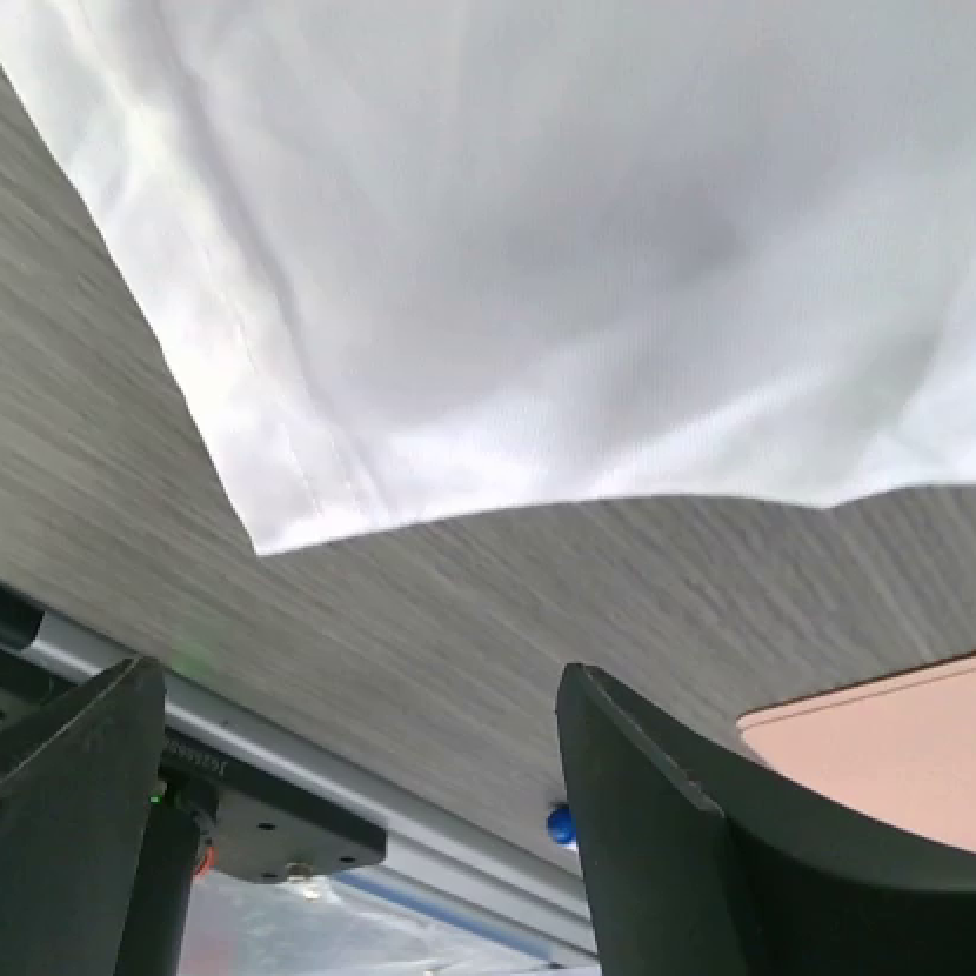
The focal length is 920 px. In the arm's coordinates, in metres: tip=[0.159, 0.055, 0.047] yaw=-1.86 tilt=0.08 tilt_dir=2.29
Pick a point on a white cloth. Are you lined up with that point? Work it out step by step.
White cloth: pixel (459, 257)
Spot straight below the gripper: (365, 527)
Error right in the image ≈ 0.013 m
Error up in the image ≈ 0.055 m
Image right, in the arm's axes = (cos(yaw), sin(yaw)) = (cos(-1.86), sin(-1.86)) = (-0.285, -0.958)
Image up, in the arm's axes = (-sin(yaw), cos(yaw)) = (0.958, -0.285)
Move = error right * image right + error up * image up = 0.013 * (-0.285, -0.958) + 0.055 * (0.958, -0.285) = (0.049, -0.028) m
Target = tip + move = (0.159, 0.055) + (0.049, -0.028) = (0.208, 0.027) m
Distance to move = sqrt(0.049^2 + (-0.028)^2) = 0.056 m
Lined up (within 0.02 m)? 0.056 >= 0.02, so no
